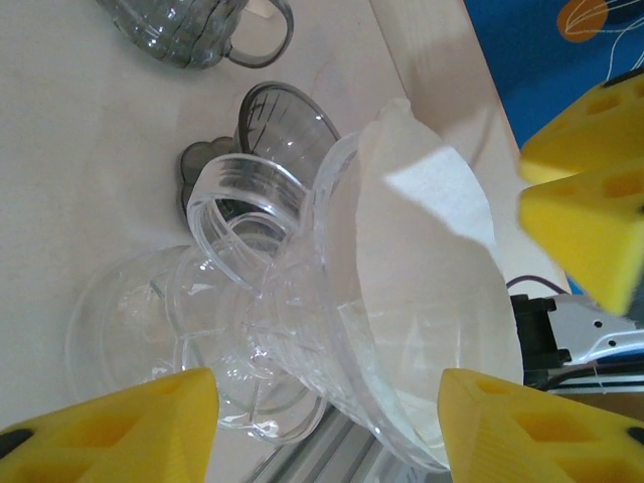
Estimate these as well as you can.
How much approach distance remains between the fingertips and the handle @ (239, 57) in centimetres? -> 28.4cm
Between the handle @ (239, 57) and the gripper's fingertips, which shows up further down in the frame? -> the gripper's fingertips
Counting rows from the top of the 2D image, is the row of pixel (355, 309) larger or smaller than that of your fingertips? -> smaller
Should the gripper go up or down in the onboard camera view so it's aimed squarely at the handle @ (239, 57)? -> up
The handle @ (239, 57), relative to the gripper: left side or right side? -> left
